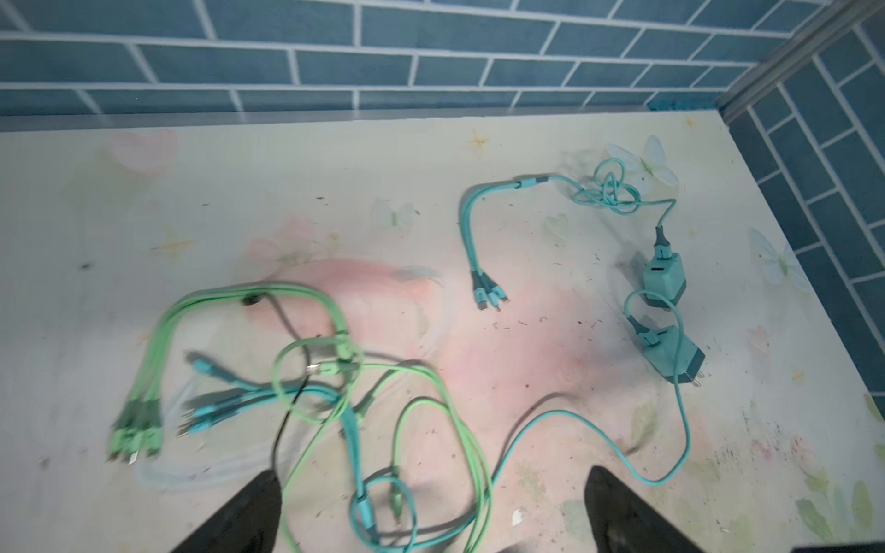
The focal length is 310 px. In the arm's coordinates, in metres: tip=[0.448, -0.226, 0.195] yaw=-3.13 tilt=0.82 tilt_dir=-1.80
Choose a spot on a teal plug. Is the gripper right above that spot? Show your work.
Teal plug: pixel (665, 271)
Spot straight below the gripper: (373, 439)
Gap right in the image ≈ 0.299 m
Gap up in the image ≈ 0.154 m
Image right, in the arm's axes = (cos(yaw), sin(yaw)) = (cos(-3.13), sin(-3.13)) = (-1.000, -0.012)
Image up, in the arm's axes = (-sin(yaw), cos(yaw)) = (0.012, -1.000)
Move = gap right × image right + gap up × image up = 0.299 × (-1.000, -0.012) + 0.154 × (0.012, -1.000) = (-0.297, -0.158) m
New position = tip + move = (0.448, -0.226) + (-0.297, -0.158) = (0.151, -0.384) m
Distance to move = √((-0.297)² + (-0.158)²) = 0.336 m
Lined up (within 0.02 m)? 0.336 ≥ 0.02, so no
